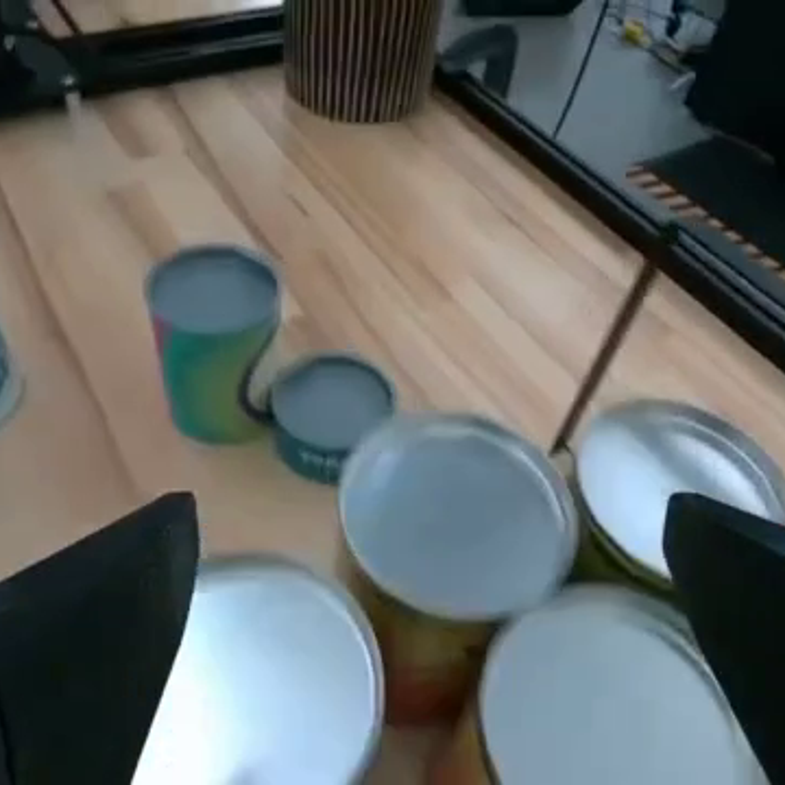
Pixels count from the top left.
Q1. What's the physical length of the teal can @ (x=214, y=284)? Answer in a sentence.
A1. A ruler laid along the teal can @ (x=214, y=284) would read about 103 millimetres.

